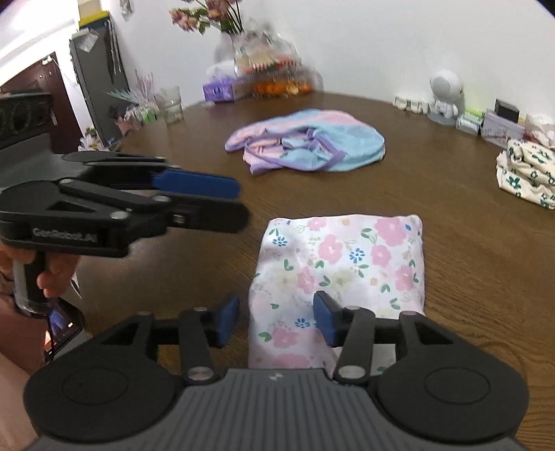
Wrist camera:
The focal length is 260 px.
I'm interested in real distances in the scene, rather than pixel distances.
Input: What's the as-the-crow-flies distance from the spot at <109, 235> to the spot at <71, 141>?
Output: 458.4 centimetres
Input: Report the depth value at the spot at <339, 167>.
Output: 34.8 centimetres
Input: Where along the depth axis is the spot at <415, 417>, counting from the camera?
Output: 3.6 centimetres
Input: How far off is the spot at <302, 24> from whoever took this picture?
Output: 62.8 centimetres
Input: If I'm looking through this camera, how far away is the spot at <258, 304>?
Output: 13.7 centimetres
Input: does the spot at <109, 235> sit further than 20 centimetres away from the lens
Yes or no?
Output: no
